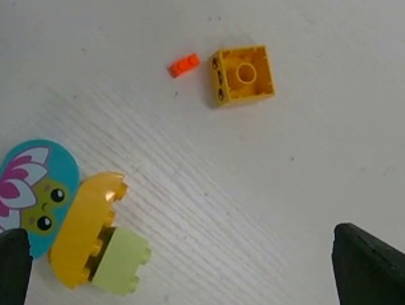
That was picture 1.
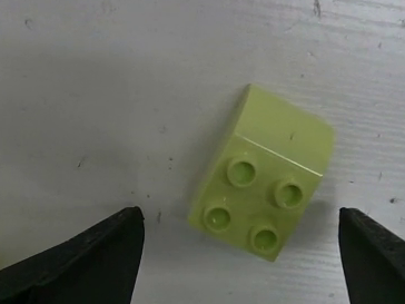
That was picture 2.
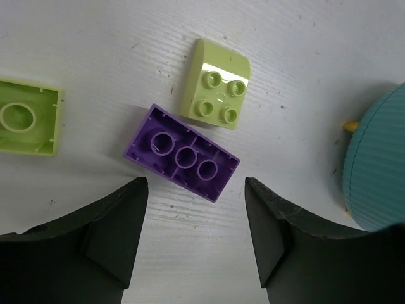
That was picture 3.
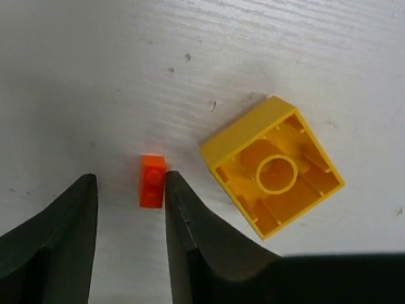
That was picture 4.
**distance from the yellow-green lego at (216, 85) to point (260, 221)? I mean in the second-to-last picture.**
8cm

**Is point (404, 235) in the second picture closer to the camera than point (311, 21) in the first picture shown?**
yes

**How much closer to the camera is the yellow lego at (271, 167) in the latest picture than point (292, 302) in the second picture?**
2cm

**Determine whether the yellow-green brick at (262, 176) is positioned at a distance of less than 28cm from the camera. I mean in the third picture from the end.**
yes

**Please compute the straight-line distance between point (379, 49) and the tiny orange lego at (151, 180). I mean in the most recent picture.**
9cm

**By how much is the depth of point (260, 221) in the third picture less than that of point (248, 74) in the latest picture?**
4cm

